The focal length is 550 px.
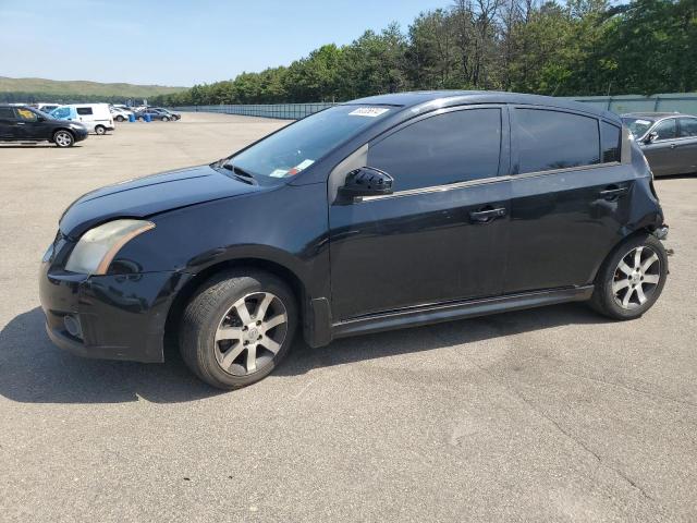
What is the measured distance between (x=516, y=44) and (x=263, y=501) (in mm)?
53461

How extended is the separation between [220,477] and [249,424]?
1.44ft

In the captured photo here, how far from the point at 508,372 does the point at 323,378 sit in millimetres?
1180

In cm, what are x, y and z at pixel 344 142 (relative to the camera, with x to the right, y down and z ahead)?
(-2, -74, 341)

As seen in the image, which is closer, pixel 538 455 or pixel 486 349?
pixel 538 455

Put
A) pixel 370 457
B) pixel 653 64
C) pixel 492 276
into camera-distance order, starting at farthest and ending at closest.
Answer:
pixel 653 64, pixel 492 276, pixel 370 457

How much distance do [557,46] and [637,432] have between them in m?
49.6

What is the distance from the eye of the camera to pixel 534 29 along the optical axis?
47.2 meters

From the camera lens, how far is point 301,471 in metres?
2.56

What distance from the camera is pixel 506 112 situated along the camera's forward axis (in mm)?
3785

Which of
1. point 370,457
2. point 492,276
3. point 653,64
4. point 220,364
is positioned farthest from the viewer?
point 653,64

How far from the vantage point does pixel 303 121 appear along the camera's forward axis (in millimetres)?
4445

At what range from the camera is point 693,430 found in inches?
115

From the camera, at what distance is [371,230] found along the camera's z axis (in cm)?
333

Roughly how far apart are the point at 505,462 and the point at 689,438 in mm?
1036

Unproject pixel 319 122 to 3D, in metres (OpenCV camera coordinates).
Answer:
(-0.22, -1.03, 4.11)

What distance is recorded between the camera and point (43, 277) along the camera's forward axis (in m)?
3.18

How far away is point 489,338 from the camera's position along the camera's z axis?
405cm

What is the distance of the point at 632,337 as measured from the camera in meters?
4.11

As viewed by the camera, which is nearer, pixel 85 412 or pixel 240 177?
pixel 85 412

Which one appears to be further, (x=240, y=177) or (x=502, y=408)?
(x=240, y=177)

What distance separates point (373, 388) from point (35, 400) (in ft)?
6.31

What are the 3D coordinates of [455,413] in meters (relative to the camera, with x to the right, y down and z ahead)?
(0.59, 0.84, 3.05)
